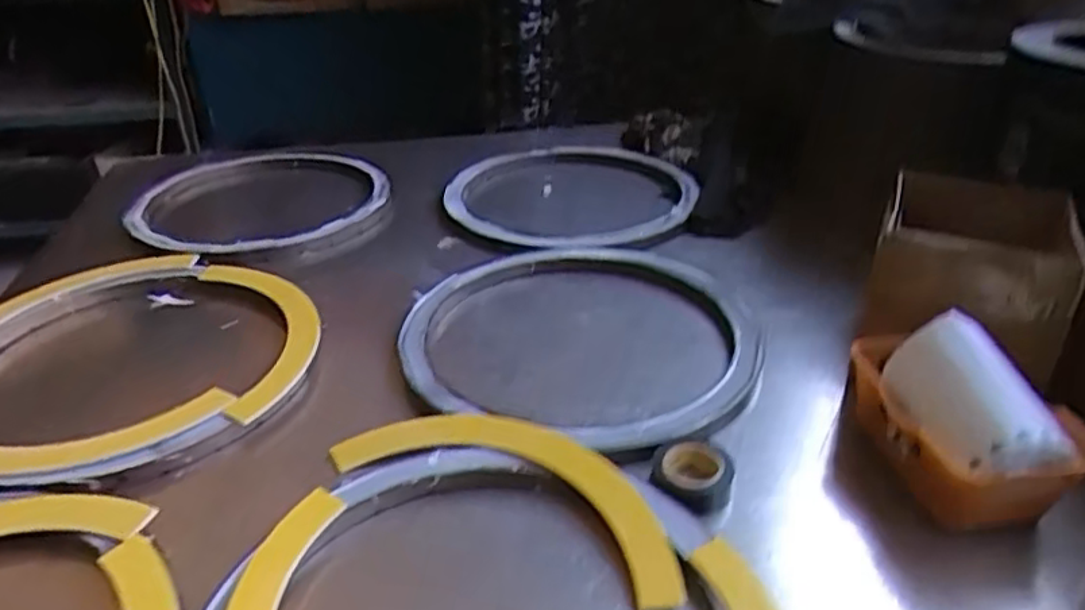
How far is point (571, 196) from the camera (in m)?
1.002
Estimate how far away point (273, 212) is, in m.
1.006
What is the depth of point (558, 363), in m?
0.720
